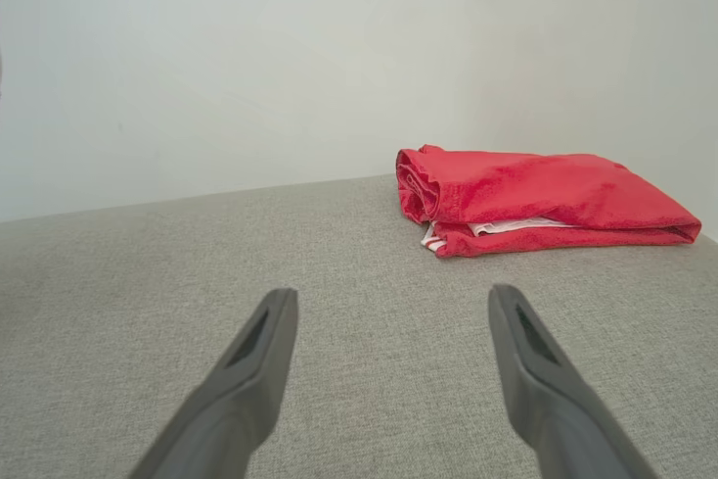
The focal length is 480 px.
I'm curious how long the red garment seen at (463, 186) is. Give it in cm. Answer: 20.9 centimetres
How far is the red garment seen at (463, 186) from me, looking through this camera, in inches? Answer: 13.0 inches
